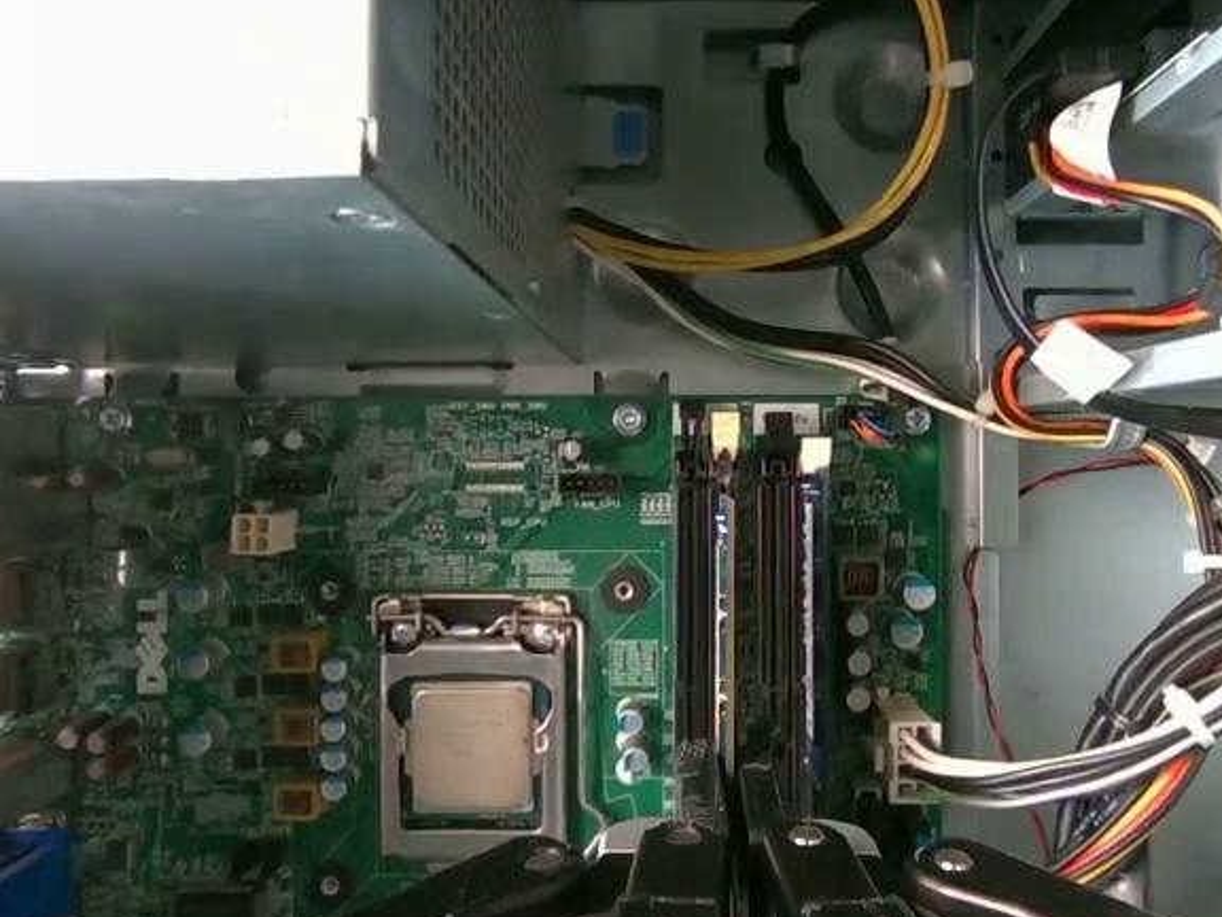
> Width across the square silver processor, please.
Maybe 0.030m.
